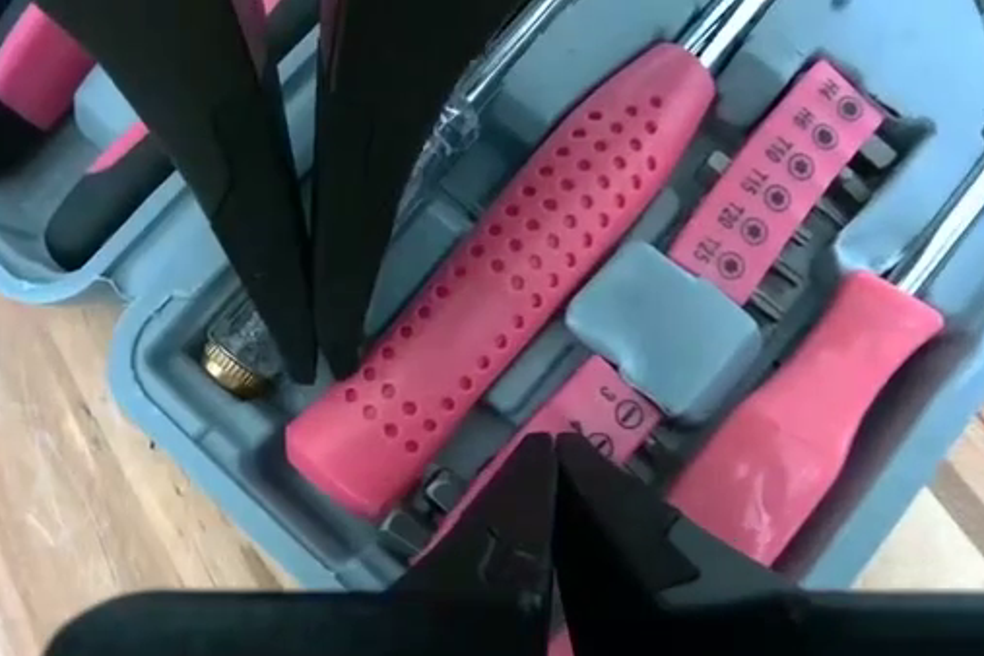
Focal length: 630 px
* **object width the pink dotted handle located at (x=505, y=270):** 2.0 cm
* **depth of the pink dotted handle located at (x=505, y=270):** 10.7 cm
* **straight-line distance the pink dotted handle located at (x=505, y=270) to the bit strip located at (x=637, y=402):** 3.1 cm
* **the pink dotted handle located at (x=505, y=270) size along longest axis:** 9.9 cm
